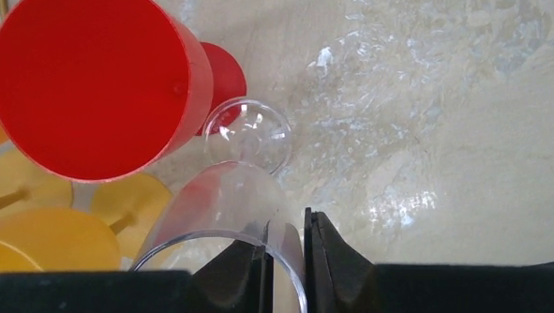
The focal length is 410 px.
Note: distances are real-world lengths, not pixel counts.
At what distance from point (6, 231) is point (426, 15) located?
0.986 feet

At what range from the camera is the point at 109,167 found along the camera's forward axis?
0.178 meters

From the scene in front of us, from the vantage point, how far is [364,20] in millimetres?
309

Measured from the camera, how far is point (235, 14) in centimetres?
31.5

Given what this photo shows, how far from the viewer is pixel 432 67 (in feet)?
1.022

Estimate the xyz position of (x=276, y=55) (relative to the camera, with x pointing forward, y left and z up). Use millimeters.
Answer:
(318, 1, 80)

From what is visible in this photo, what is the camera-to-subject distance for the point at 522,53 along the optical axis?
305 mm

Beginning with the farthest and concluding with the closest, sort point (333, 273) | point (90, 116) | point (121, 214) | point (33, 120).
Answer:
point (121, 214) > point (90, 116) > point (33, 120) > point (333, 273)

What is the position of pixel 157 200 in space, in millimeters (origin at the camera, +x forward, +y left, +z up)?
(340, 98, -35)

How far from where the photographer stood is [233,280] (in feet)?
0.264

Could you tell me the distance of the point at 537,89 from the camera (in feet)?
1.012

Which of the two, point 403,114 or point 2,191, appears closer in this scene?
point 403,114

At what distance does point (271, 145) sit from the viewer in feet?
1.084

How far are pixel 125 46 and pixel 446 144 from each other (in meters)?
0.246

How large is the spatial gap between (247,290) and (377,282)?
4.0 cm

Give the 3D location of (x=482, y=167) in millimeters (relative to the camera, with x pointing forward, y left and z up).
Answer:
(322, -166, -9)

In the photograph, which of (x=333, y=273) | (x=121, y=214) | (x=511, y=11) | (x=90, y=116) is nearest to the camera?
(x=333, y=273)

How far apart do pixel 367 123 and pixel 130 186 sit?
0.200 metres

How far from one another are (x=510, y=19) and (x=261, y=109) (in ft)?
0.681

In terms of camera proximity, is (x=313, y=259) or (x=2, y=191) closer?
(x=313, y=259)

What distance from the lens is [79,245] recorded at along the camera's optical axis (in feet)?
0.662

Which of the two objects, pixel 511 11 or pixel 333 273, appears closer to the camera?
pixel 333 273

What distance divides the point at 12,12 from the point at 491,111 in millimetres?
316
